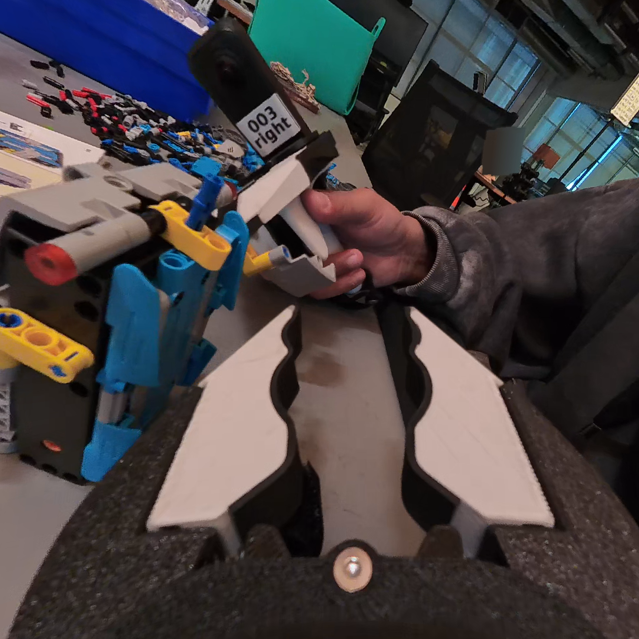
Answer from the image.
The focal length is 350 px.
Operator: The green panel at (x=311, y=44) or the blue bin at (x=54, y=3): which one is farther away from the camera? Tell me briefly.
Robot: The green panel is further.
Operator: What's the 3D distance the green panel at (x=311, y=44) to the blue bin at (x=54, y=3)? In cm, please. Tell me briefly.
Robot: The distance is about 106.8 centimetres.
Operator: closer one? the grey table at (x=9, y=535) / the point at (x=617, y=242)
Tell me briefly.
Robot: The grey table at (x=9, y=535) is closer to the camera.
Operator: How far back from the lens is the point at (x=301, y=268)? In cm, please. Tell me briefly.
Robot: It's about 18.3 centimetres away.
Operator: I'd like the distance from the camera to the point at (x=162, y=551). In cm, please. Tell me briefly.
Robot: Close to 5.8 centimetres.
Operator: Tell me if the point at (x=475, y=422) is farther away than the point at (x=387, y=458). Return a boolean.
Robot: false
Operator: quick q: the point at (x=300, y=83) under 200 centimetres from the cam? Return a boolean.
Robot: true
Operator: Distance of the point at (x=138, y=213) from the lens? In cm, please. Tell me briefly.
Robot: 10.4 centimetres.
